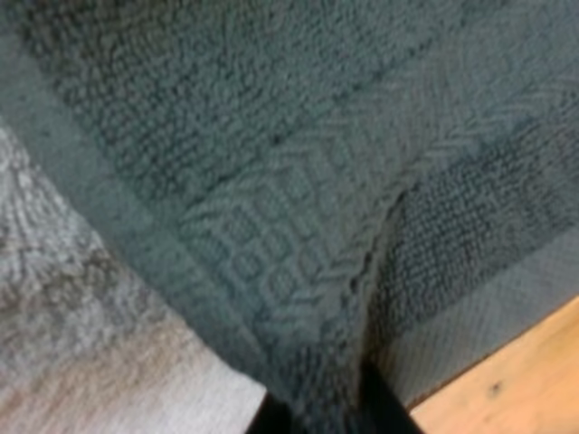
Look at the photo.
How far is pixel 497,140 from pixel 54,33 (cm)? Approximately 9.3 centimetres.
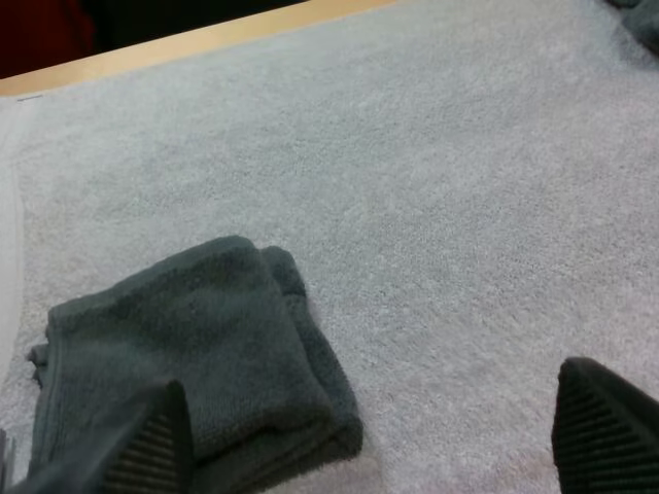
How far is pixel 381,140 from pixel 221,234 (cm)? Approximately 15.2 centimetres.
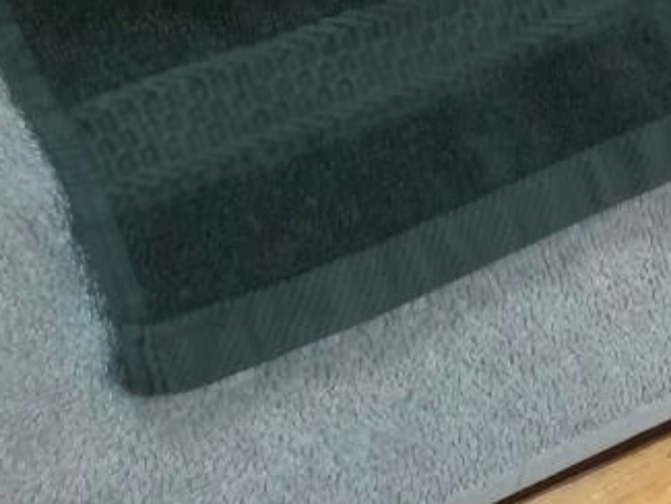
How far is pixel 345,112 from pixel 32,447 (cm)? Approximately 11.6 centimetres.
